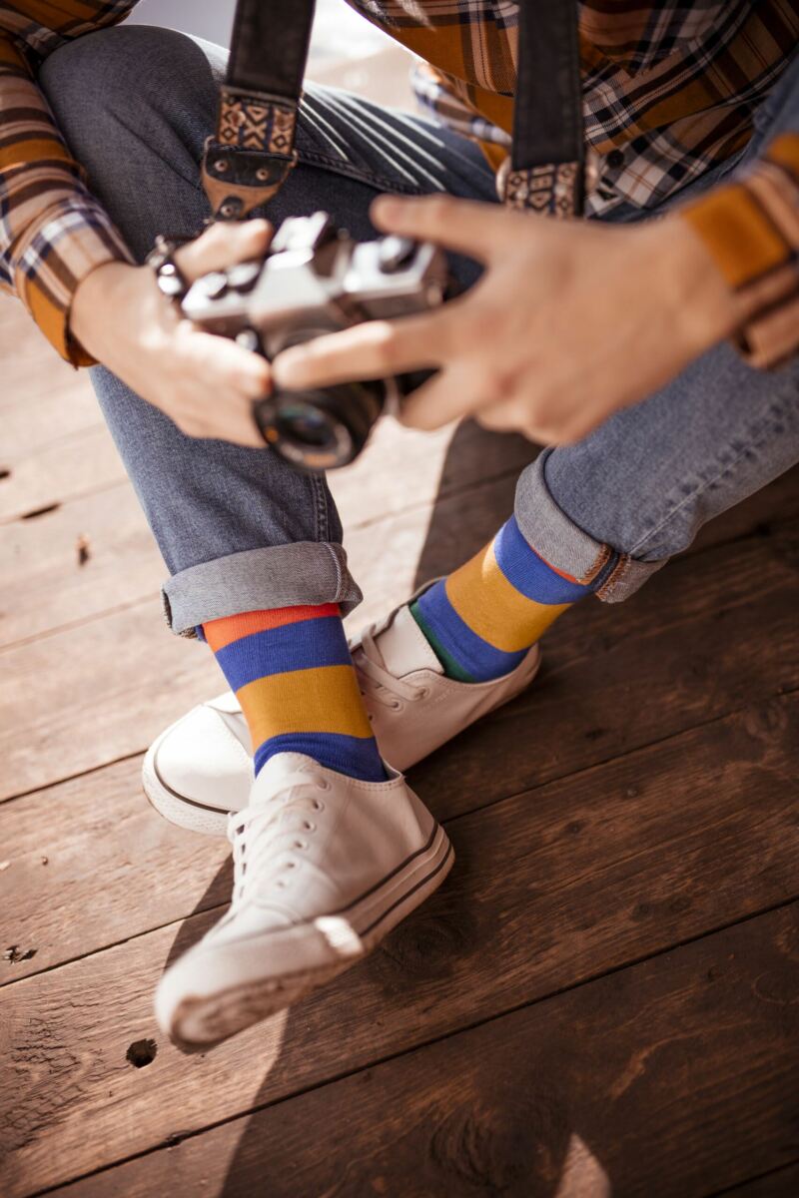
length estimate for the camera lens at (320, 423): 6.2 centimetres.
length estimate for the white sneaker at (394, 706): 28.9 centimetres.
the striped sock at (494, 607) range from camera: 79.3 centimetres.
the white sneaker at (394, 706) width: 9.1 centimetres.
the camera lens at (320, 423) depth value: 60.4 centimetres.
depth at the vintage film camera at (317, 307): 58.5 centimetres.
